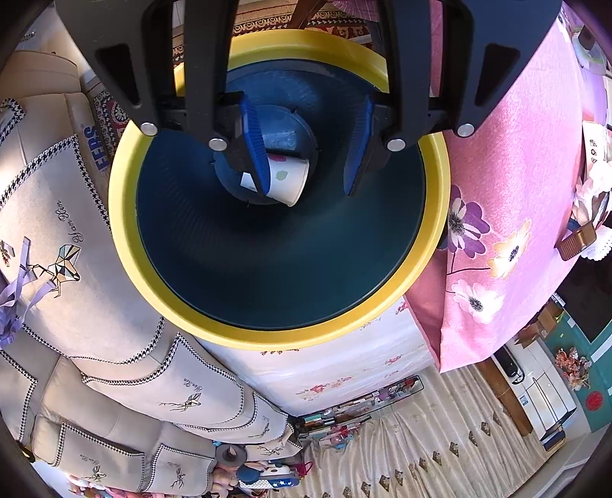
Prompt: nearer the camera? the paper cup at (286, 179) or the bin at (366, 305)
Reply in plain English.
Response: The bin is closer.

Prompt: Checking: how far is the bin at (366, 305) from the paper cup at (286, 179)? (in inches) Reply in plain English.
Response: roughly 6.4 inches

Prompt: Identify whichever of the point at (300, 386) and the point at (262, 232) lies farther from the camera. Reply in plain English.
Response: It's the point at (300, 386).

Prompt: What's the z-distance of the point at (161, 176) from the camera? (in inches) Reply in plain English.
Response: I'd estimate 5.6 inches.

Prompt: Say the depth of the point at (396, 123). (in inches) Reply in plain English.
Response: The camera is 2.6 inches from the point at (396, 123).

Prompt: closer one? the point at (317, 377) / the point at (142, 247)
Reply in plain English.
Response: Going with the point at (142, 247).

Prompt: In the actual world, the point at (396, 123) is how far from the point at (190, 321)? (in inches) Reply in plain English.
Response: Estimated: 7.1 inches.

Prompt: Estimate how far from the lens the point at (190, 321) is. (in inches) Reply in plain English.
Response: Roughly 6.2 inches.

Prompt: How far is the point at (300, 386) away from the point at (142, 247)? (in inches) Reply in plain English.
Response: It comes to 59.2 inches.

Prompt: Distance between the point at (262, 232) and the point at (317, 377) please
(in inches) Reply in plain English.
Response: Estimated: 52.4 inches.

